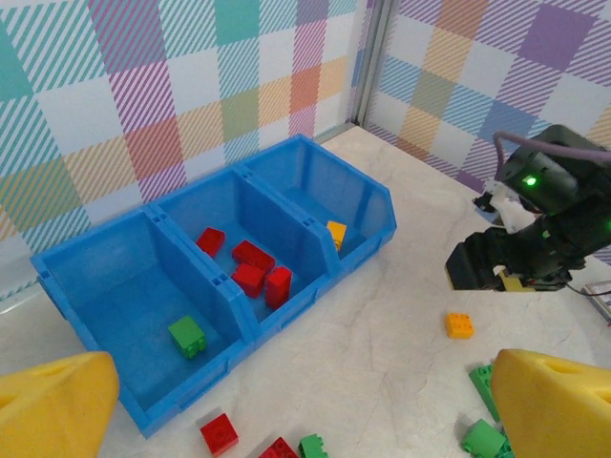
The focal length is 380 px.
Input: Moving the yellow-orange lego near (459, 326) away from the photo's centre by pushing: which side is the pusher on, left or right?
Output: Left
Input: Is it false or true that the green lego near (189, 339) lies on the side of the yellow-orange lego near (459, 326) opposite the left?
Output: False
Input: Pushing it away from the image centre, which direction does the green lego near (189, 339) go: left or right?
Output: Left
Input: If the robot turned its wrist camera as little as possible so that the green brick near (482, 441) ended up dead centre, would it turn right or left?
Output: Right
